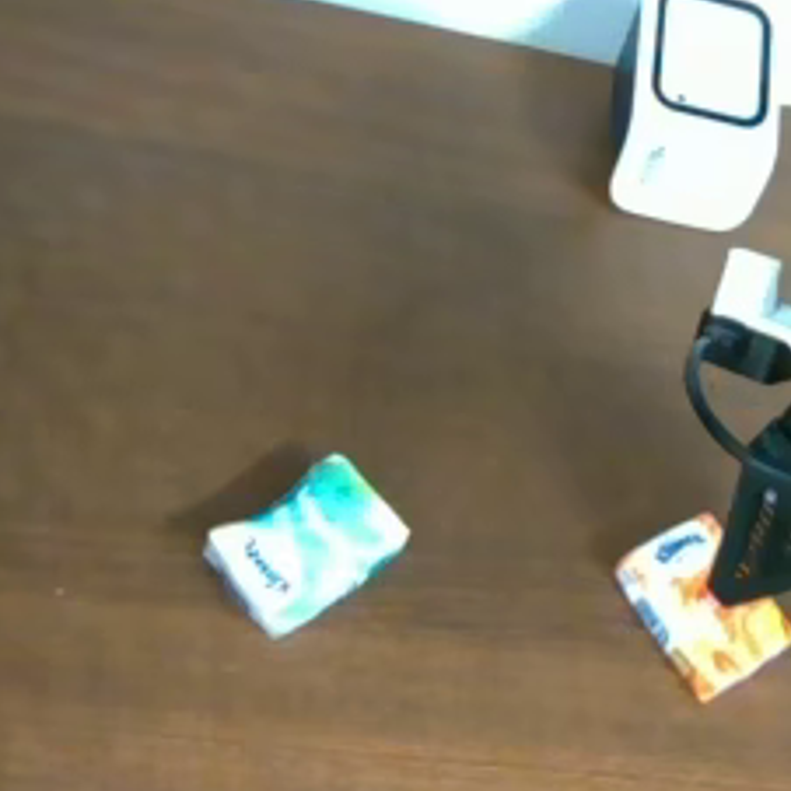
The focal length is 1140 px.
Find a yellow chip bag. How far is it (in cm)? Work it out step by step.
Location: (719, 638)
Edges: (655, 538), (751, 672)
Size in the image = √((751 − 655)² + (672 − 538)²) = 165 px
Physical size ≈ 7.6 cm
Depth = focal length × physical size / size in the image = 1140 × 7.6 / 165 = 52.5 cm
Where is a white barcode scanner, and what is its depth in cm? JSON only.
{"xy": [694, 106], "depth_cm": 65.1}
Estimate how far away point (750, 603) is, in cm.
53.9
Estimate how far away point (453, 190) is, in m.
0.662
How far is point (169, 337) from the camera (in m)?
0.561
